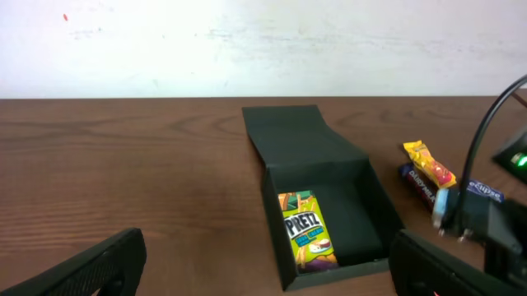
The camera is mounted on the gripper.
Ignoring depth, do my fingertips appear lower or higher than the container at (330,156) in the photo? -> lower
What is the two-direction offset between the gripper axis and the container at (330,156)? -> 12.2cm right; 16.1cm down
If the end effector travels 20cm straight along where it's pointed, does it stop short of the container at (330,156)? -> yes
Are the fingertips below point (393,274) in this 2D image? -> no
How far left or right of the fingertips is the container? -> 12.2cm right
